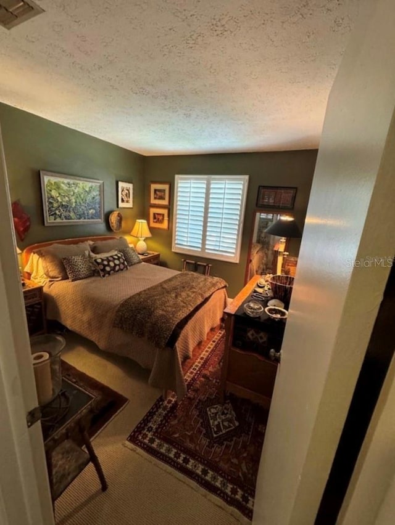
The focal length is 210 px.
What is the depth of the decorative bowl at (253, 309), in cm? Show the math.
Opposite edges: (243, 309), (263, 309)
True size ≈ 15.8 cm
Size in pixels = 263 − 243 = 20 px
Depth = focal length × true size / size in pixels = 210 × 15.8 / 20 = 165.9 cm
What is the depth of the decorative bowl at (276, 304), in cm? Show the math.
Opposite edges: (267, 302), (284, 305)
True size ≈ 14.0 cm
Size in pixels = √((284 − 267)² + (305 − 302)²) = 17 px
Depth = focal length × true size / size in pixels = 210 × 14.0 / 17 = 172.9 cm
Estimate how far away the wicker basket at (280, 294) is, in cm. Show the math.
Opposite edges: (286, 275), (286, 309)
True size ≈ 28.4 cm
Size in pixels = 309 − 275 = 34 px
Depth = focal length × true size / size in pixels = 210 × 28.4 / 34 = 175.4 cm
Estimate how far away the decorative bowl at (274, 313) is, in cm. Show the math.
Opposite edges: (264, 309), (287, 316)
True size ≈ 17.7 cm
Size in pixels = √((287 − 264)² + (316 − 309)²) = 24 px
Depth = focal length × true size / size in pixels = 210 × 17.7 / 24 = 154.9 cm
